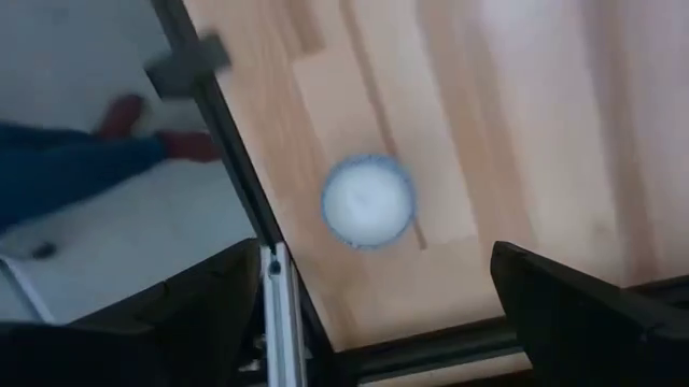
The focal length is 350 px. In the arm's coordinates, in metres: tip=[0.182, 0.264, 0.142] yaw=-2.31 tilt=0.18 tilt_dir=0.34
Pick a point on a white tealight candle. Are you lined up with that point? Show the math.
White tealight candle: at (367, 199)
Where the gripper would land: (392, 174)
Error right in the picture ≈ -0.015 m
Error up in the picture ≈ -0.015 m
Picture right, in the arm's axes = (cos(yaw), sin(yaw)) = (cos(-2.31), sin(-2.31)) = (-0.674, -0.739)
Picture up, in the arm's axes = (-sin(yaw), cos(yaw)) = (0.739, -0.674)
Move = error right * picture right + error up * picture up = -0.015 * (-0.674, -0.739) + (-0.015) * (0.739, -0.674) = (-0.001, 0.021) m
Target = tip + move = (0.182, 0.264) + (-0.001, 0.021) = (0.181, 0.285) m
Distance to move = sqrt((-0.001)^2 + 0.021^2) = 0.021 m
Lined up (within 0.02 m)? 0.021 >= 0.02, so no
